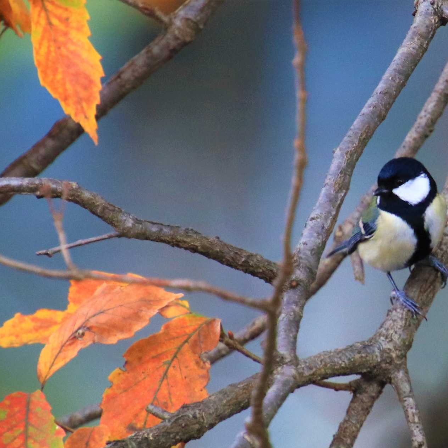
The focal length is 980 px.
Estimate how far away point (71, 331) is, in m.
0.587
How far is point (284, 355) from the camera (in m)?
0.539
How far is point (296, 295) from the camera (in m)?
0.572
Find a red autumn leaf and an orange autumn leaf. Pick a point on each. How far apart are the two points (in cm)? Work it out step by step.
Red autumn leaf: pixel (102, 322), depth ≈ 58.5 cm
Orange autumn leaf: pixel (42, 318), depth ≈ 62.0 cm
Offset in the image plane ≈ 4.6 cm
Depth offset = 62.0 - 58.5 = 3.5 cm
Distance = √(offset in the image plane² + depth offset²) = √(4.6² + 3.5²) = 5.8 cm
